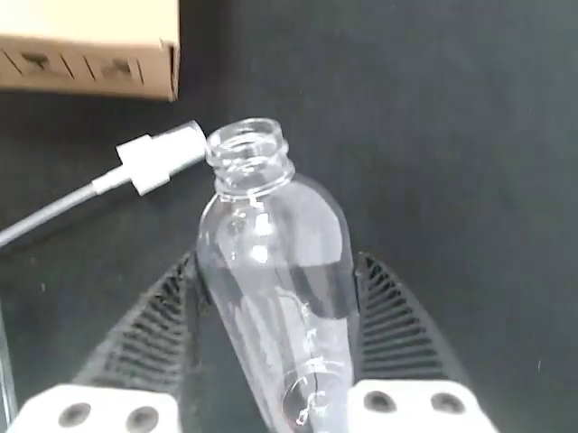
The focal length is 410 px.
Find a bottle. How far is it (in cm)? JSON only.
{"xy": [275, 261], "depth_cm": 11.4}
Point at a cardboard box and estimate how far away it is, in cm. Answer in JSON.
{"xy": [115, 47], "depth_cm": 17.1}
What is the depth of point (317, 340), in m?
0.121
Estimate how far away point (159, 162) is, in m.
0.205
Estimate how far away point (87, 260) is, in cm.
20.2
